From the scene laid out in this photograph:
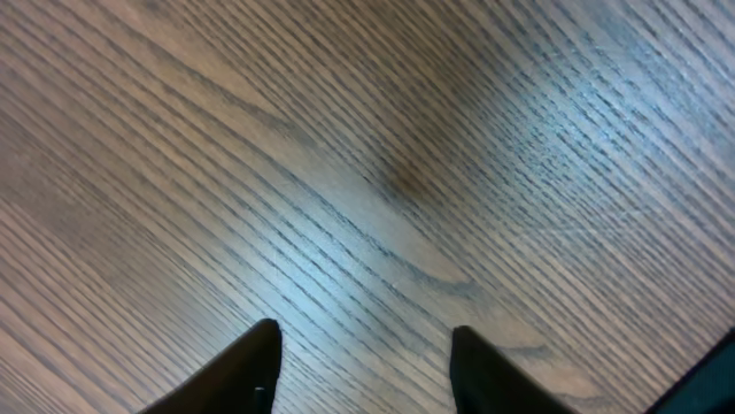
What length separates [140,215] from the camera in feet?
0.527

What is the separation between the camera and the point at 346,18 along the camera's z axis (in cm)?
12.2

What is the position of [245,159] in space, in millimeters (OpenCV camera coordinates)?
(-47, -19, 143)

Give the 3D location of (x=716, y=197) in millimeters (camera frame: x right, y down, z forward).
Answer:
(109, -3, 115)

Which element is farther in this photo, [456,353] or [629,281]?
[629,281]

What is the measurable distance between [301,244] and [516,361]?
96mm

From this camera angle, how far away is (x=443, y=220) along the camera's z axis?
0.135 m

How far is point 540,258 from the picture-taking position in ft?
0.432

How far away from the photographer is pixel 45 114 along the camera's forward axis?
156 mm

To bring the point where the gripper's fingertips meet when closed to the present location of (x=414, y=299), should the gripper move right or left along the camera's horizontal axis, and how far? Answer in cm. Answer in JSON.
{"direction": "right", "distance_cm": 1.9}

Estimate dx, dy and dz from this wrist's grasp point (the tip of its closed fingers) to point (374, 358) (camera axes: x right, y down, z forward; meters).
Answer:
(0.004, 0.030, 0.063)

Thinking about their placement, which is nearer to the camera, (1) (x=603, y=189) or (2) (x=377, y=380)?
(1) (x=603, y=189)

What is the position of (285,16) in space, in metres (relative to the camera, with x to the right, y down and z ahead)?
(-0.028, -0.065, 0.126)

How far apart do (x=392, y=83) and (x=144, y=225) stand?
12.3 centimetres

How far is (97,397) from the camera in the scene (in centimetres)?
20.1

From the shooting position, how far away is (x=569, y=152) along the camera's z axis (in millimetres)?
120

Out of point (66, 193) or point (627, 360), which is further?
point (66, 193)

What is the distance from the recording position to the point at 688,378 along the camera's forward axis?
134 millimetres

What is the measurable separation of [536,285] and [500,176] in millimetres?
43

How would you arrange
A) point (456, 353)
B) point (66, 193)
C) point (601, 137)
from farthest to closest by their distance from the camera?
1. point (66, 193)
2. point (601, 137)
3. point (456, 353)

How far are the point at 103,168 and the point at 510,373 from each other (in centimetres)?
17.2

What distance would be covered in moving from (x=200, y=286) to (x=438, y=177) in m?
0.114

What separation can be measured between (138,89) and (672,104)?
184mm

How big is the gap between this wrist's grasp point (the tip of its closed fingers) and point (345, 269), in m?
0.055

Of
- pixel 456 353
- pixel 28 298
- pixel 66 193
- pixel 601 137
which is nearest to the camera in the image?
pixel 456 353

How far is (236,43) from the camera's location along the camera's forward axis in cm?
13.2

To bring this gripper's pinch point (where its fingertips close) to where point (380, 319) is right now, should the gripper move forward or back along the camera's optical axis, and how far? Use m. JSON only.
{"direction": "forward", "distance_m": 0.057}
